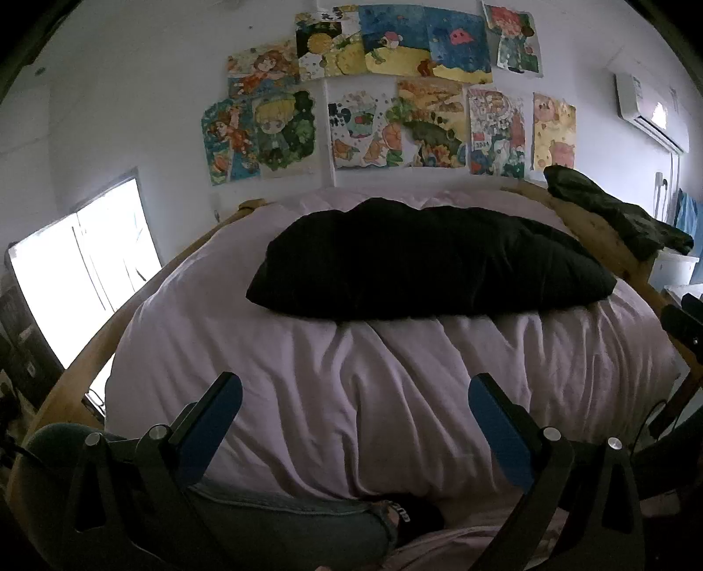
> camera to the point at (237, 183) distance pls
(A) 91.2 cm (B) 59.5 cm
A
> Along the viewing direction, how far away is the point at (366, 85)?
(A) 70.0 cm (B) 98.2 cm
A
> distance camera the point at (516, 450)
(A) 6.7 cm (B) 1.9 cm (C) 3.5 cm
A
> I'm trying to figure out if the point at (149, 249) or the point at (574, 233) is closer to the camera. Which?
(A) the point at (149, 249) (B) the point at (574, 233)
B
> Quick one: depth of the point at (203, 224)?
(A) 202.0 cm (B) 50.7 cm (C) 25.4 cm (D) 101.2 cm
D
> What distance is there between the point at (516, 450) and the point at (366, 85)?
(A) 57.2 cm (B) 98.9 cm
B
